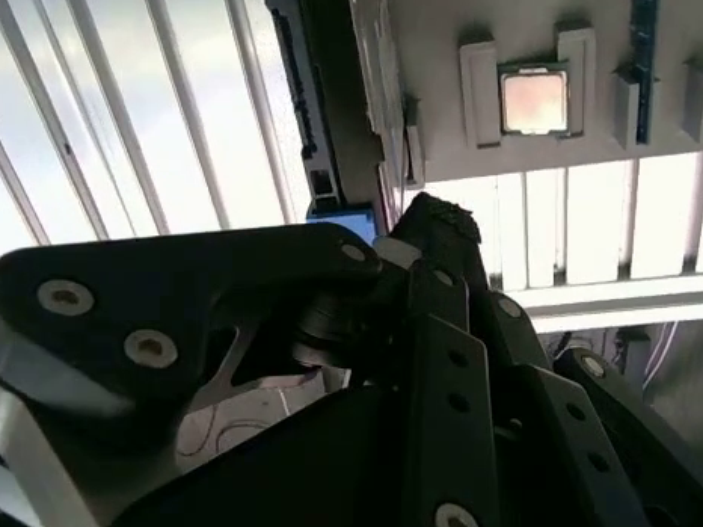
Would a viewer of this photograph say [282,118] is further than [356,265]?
Yes

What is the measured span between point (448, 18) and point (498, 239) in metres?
0.135

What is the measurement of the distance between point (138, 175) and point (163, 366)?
31.3cm

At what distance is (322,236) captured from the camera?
11.1 cm

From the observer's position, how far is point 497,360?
109mm

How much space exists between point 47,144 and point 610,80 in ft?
1.022

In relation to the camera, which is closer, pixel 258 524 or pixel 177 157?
pixel 258 524

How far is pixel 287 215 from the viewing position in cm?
36.6

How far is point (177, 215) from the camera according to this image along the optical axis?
37.2cm

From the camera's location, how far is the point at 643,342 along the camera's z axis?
131.2 cm

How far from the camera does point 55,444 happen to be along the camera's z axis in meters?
0.069

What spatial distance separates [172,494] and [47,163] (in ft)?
1.146

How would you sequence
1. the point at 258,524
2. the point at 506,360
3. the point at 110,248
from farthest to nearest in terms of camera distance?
the point at 506,360
the point at 110,248
the point at 258,524

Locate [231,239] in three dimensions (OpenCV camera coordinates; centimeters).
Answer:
(-1.9, -0.4, 9.9)

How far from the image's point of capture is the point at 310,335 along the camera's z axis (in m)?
0.107

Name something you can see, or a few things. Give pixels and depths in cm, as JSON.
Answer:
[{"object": "slatted table", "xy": [98, 138], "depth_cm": 35.1}]

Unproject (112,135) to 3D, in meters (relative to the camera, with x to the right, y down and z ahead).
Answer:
(-0.135, -0.073, 0.350)

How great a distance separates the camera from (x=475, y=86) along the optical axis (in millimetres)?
296
